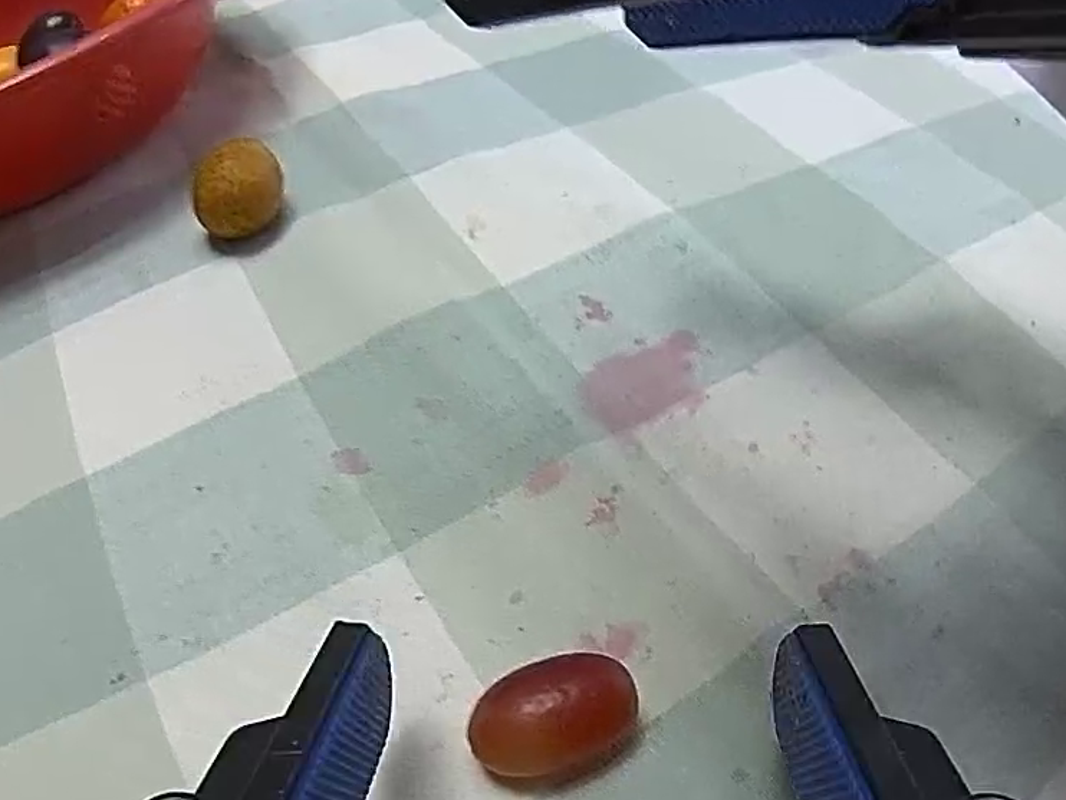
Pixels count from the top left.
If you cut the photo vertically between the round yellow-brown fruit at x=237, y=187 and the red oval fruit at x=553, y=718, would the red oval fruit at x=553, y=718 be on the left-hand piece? no
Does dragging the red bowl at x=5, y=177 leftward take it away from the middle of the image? yes
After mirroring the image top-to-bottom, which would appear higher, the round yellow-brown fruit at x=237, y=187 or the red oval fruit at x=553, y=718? the red oval fruit
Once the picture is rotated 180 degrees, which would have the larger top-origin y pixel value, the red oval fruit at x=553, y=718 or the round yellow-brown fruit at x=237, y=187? the round yellow-brown fruit
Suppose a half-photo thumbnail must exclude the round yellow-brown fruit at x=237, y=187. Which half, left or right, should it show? right
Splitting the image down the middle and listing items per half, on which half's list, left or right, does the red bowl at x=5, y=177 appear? left
